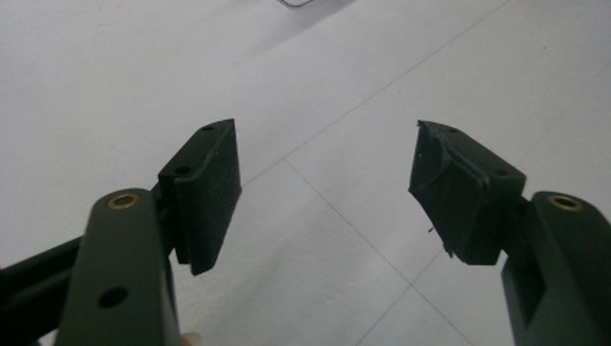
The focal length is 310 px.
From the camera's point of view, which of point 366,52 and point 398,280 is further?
point 366,52

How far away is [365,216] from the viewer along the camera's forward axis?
16.4 cm

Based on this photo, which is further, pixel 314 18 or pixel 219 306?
pixel 314 18

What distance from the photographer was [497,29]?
0.804ft

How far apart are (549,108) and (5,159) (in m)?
0.330

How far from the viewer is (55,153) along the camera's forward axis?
17.6 centimetres

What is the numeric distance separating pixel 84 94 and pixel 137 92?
3.3cm

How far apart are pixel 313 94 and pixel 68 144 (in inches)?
5.90

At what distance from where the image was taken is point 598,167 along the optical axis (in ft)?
0.605

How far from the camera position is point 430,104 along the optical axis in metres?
0.202

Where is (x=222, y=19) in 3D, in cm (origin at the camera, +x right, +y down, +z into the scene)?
(-6.7, -12.3, 25.0)

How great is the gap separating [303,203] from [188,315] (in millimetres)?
74

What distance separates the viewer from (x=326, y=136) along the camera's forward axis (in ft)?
0.625

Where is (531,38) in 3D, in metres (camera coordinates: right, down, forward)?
(0.175, -0.105, 0.241)

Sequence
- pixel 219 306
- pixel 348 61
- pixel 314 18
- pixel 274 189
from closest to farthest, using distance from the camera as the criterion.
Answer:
pixel 219 306
pixel 274 189
pixel 348 61
pixel 314 18

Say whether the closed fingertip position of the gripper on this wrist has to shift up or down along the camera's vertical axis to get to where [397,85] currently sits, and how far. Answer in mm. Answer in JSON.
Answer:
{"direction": "up", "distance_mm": 54}

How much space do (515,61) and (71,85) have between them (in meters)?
0.309

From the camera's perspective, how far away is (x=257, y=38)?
0.781 ft

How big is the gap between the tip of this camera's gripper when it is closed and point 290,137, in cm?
8.4

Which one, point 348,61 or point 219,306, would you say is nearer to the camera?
point 219,306

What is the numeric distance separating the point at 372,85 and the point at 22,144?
0.215m

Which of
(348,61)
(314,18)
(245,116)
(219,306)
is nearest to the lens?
(219,306)

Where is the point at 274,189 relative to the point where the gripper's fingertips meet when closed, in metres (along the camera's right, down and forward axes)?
(-0.022, 0.013, 0.062)

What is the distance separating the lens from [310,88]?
0.212m

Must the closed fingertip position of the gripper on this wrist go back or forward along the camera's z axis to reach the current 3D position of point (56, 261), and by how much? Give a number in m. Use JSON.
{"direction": "back", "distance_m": 0.040}

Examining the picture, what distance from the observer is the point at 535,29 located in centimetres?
24.8

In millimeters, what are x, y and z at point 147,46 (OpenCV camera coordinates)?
(-116, -93, 229)
